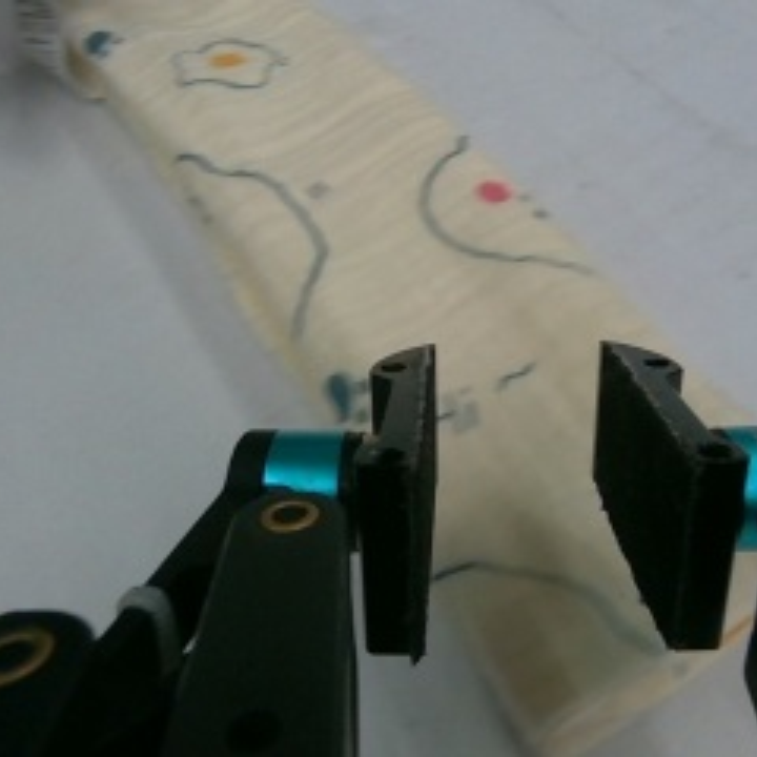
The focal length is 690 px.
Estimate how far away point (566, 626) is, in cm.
11.2
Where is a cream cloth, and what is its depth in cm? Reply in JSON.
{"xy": [395, 250], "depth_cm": 16.5}
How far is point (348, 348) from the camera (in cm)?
14.9
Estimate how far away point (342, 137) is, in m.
0.18
